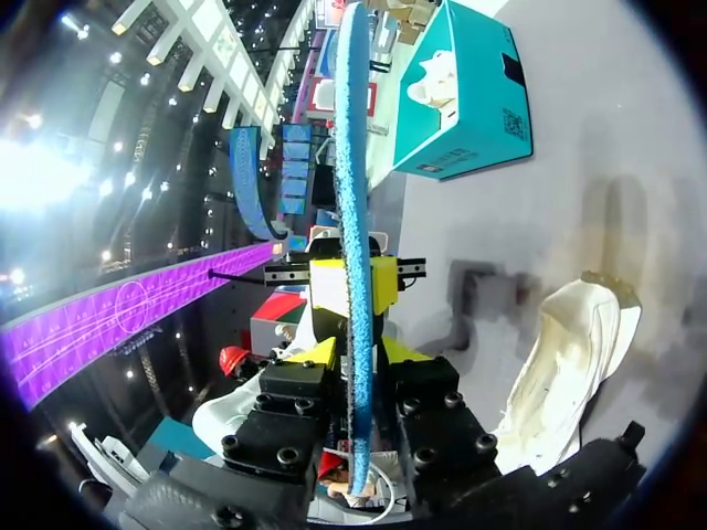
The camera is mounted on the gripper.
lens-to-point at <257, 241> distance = 8.1m.
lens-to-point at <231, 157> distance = 6.2m.
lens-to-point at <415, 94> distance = 0.5m.
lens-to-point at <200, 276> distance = 6.4m.
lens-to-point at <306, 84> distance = 6.2m.
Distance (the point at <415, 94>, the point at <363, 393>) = 0.6m.
